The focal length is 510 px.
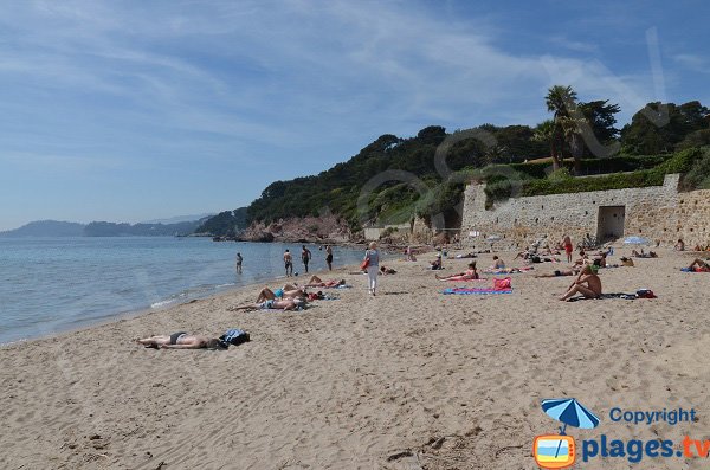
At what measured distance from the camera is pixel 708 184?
77.2 ft

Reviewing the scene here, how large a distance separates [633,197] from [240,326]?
24.3m

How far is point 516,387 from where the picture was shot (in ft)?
17.5

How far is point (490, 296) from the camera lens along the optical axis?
39.0 feet

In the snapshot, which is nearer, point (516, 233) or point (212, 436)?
point (212, 436)

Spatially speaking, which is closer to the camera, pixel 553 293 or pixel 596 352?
pixel 596 352

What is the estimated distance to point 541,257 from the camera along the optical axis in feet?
76.9

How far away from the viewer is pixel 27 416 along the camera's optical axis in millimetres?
6180

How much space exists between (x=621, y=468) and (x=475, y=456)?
1033 mm

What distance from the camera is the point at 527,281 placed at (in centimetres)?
1479

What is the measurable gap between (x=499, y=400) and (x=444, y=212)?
131 ft

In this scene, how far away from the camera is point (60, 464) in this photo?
4.77 metres

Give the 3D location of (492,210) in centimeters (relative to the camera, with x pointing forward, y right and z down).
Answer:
(3616, 973, -175)

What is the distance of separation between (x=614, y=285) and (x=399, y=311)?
558 cm

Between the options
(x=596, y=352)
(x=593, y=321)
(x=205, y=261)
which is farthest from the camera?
(x=205, y=261)

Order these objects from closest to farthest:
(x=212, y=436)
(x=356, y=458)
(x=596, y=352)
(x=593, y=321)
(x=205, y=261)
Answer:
(x=356, y=458) < (x=212, y=436) < (x=596, y=352) < (x=593, y=321) < (x=205, y=261)

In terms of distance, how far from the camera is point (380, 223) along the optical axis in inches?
2391

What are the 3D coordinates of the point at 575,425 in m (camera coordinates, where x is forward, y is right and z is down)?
(4.26, 1.84, 1.58)

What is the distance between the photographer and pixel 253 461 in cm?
435

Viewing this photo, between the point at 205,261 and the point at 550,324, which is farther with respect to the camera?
the point at 205,261

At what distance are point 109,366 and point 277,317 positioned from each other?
3.76 m

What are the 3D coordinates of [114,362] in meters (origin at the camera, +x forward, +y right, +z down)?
(8.39, -3.94, 2.09)

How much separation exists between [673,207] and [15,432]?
91.8 ft
